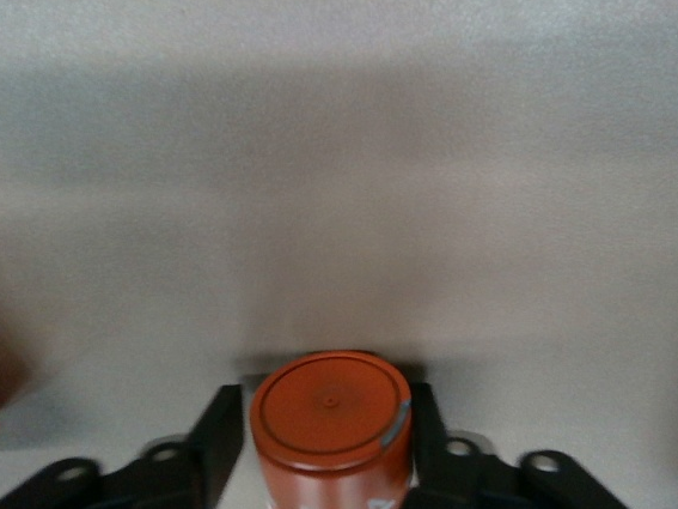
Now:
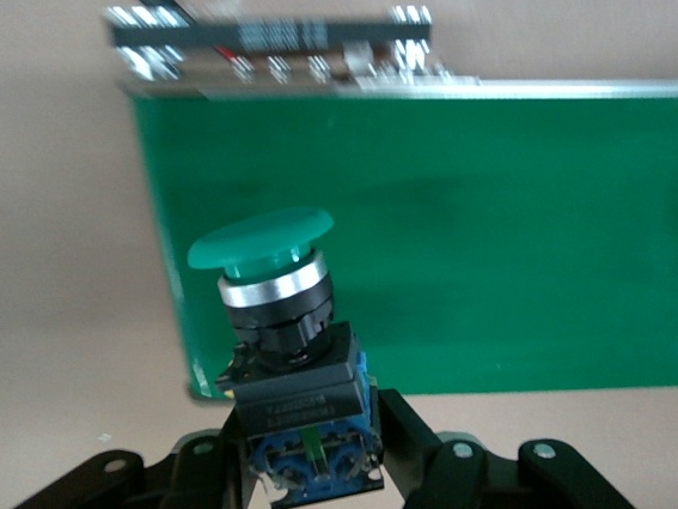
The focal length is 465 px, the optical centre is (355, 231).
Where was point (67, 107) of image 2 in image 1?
[621, 284]
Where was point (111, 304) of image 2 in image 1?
out of view
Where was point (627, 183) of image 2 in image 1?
out of view
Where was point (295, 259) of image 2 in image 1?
moved
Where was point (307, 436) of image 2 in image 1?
moved
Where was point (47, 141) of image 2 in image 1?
[561, 337]
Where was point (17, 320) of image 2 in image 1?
out of view
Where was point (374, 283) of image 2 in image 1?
out of view
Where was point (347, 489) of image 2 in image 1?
moved
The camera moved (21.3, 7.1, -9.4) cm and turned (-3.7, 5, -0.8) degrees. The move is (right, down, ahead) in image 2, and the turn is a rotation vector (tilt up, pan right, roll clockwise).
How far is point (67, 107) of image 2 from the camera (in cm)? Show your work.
Match in image 1: (621, 284)
Lens distortion: small
Corrected for the turn = (621, 284) rotated by (3.7, -5, 0.8) degrees = (568, 255)
Shift in x = 568 - 67 = 501 px
Pixels from centre = 568 - 355 = 213 px
Depth = (focal length · move right - pixels from centre · move ahead) / shift = (465 · 21.3 - 213 · (-9.4)) / 501 = (9904.5 - (-2002.2)) / 501 = 11906.7 / 501 = 23.8 cm
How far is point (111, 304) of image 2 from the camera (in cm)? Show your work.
Match in image 1: out of view, so can't triangulate
Estimated depth ≈ 28.7 cm
